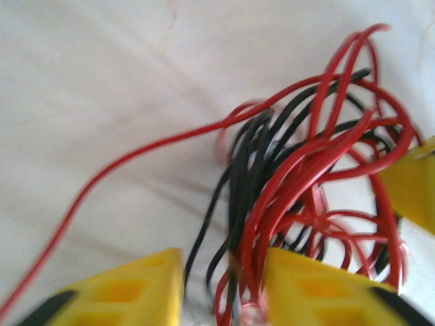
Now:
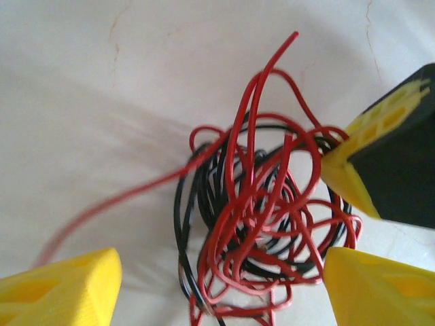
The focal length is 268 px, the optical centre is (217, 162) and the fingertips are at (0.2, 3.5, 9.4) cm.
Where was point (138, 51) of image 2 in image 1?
[196, 23]
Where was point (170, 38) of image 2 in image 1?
[229, 19]
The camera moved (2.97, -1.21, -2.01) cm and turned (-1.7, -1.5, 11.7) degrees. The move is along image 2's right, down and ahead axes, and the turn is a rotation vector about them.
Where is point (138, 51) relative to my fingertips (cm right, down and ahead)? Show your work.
In image 1: (196, 23)
Lens distortion: small
Corrected for the turn = (196, 23) rotated by (1.7, 1.5, -11.7) degrees = (174, 20)
Shift in x = 174 - 138 = 36 px
Pixels from centre = 174 - 217 = -43 px
Depth = (focal length * move right - pixels from centre * move ahead) / shift = (268 * 2.97 - (-43) * (-2.01)) / 36 = (795.96 - 86.43) / 36 = 709.53 / 36 = 19.7 cm
Right of the camera ≈ -5.9 cm
Down from the camera ≈ -8.3 cm
From the fingertips = (right, down, depth) - fingertips = (-5.9, -8.3, 19.7) - (0.2, 3.5, 9.4) = (-6.1, -11.8, 10.3) cm
Between the fingers? no
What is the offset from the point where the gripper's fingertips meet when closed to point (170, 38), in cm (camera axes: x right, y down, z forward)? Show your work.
In image 1: (229, 19)
Lens distortion: small
Corrected for the turn = (229, 19) rotated by (1.7, 1.5, -11.7) degrees = (206, 8)
Shift in x = 206 - 170 = 36 px
Pixels from centre = 206 - 217 = -11 px
Depth = (focal length * move right - pixels from centre * move ahead) / shift = (268 * 2.97 - (-11) * (-2.01)) / 36 = (795.96 - 22.11) / 36 = 773.85 / 36 = 21.5 cm
Right of the camera = (x - centre x) * depth / focal length = (170 - 217) * 21.5 / 268 = -3.8 cm
Down from the camera = (y - centre y) * depth / focal length = (38 - 162) * 21.5 / 268 = -9.9 cm
From the fingertips = (right, down, depth) - fingertips = (-3.8, -9.9, 21.5) - (0.2, 3.5, 9.4) = (-4.0, -13.4, 12.1) cm
Between the fingers? no
